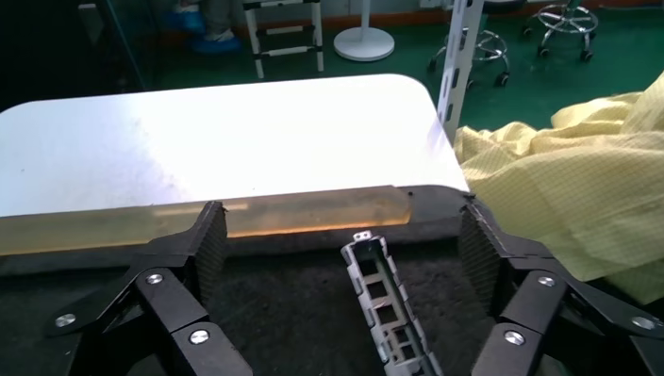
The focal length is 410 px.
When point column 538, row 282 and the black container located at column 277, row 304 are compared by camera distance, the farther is the black container located at column 277, row 304.
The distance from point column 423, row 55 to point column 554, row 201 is 1928 mm.
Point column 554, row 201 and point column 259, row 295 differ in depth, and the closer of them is point column 259, row 295.
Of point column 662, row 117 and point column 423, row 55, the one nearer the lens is point column 662, row 117.
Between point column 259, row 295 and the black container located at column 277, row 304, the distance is 17 mm.
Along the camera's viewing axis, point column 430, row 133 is 494 mm out.
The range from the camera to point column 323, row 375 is 277 mm.
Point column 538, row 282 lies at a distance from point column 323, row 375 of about 210 mm.
